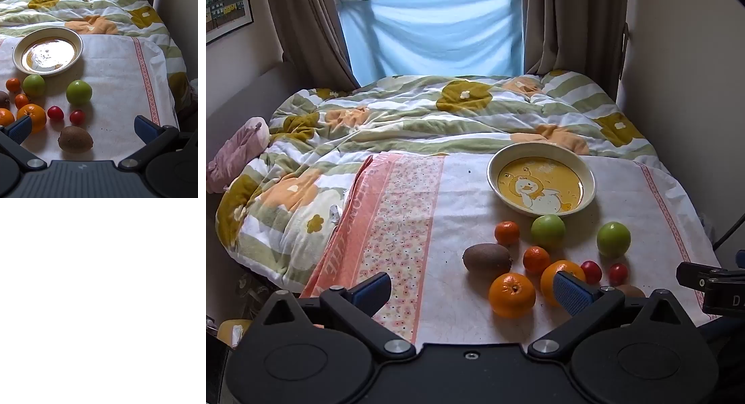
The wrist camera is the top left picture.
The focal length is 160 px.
the spot at pixel (x=175, y=164) / the white cloth at (x=113, y=67) distance: 39 cm
foreground pick, the white cloth at (x=113, y=67) vs the spot at pixel (x=79, y=138): the spot at pixel (x=79, y=138)
point-to-point distance the spot at pixel (x=38, y=127)–the spot at pixel (x=12, y=101): 12 cm
